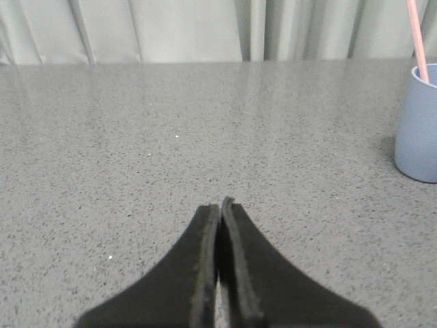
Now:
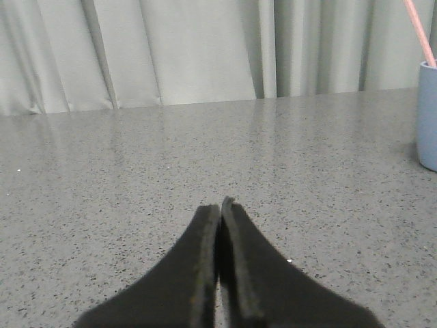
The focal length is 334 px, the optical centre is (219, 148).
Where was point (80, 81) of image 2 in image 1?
[52, 31]
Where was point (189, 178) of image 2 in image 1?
[170, 170]
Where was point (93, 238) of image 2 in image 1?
[73, 244]
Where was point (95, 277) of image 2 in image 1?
[77, 293]
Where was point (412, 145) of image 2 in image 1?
[391, 139]
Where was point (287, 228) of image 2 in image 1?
hidden
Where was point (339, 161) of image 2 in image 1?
[318, 156]
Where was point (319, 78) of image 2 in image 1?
[309, 40]
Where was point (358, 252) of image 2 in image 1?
[326, 273]
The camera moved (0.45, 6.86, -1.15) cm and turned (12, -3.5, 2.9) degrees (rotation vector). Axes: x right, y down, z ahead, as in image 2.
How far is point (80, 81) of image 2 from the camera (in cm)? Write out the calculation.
In image 1: (52, 31)
Lens distortion: small
With the camera's turn undone = (52, 31) rotated by (-12, 3.5, -2.9) degrees = (80, 115)
Disparity in y = 115 - 81 = 34 px
Pixels from centre = 115 - 148 = -33 px
Depth = (focal length * move down - pixels from centre * move ahead) / disparity = (334 * 6.86 - (-33) * (-1.15)) / 34 = (2291.24 - 37.95) / 34 = 2253.29 / 34 = 66.3 cm
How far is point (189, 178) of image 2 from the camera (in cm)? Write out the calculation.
In image 1: (170, 170)
Lens distortion: small
With the camera's turn undone = (170, 170) rotated by (-12, 3.5, -2.9) degrees = (192, 244)
Disparity in y = 244 - 178 = 66 px
Pixels from centre = 244 - 148 = 96 px
Depth = (focal length * move down - pixels from centre * move ahead) / disparity = (334 * 6.86 - 96 * (-1.15)) / 66 = (2291.24 - (-110.4)) / 66 = 2401.64 / 66 = 36.4 cm
